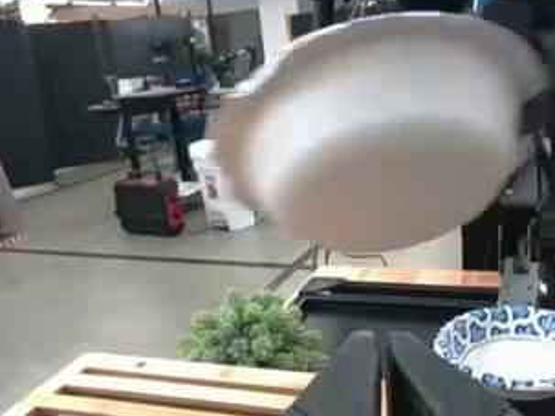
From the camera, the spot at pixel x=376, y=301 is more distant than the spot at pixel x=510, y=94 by 0.606 metres.
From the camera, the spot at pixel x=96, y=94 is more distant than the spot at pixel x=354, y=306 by 4.716 metres.
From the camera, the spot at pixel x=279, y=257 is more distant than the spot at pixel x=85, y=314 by 0.503 metres.
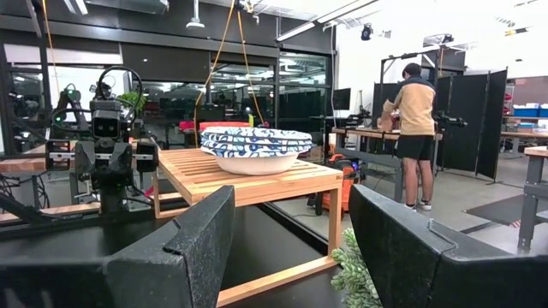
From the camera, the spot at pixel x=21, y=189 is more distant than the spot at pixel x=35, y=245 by 0.967 metres.
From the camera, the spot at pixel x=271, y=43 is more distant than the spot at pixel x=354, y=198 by 4.492 metres.
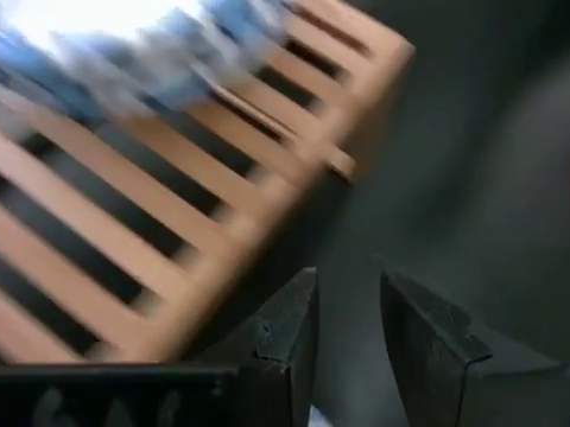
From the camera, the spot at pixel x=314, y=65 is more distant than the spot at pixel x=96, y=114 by 0.064 metres.
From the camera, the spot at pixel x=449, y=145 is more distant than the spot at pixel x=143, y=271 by 0.226 metres.
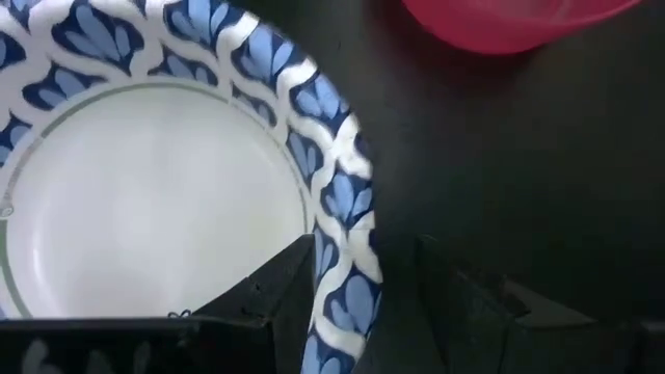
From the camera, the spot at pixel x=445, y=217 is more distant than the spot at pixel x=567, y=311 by 0.096 metres.
